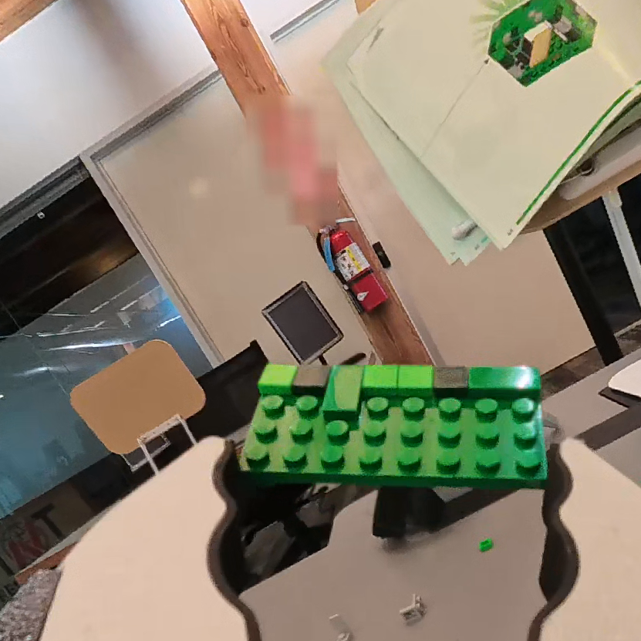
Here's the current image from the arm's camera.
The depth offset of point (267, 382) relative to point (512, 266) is -370cm.
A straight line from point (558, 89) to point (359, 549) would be 34cm long.
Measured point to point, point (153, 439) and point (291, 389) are 187cm apart.
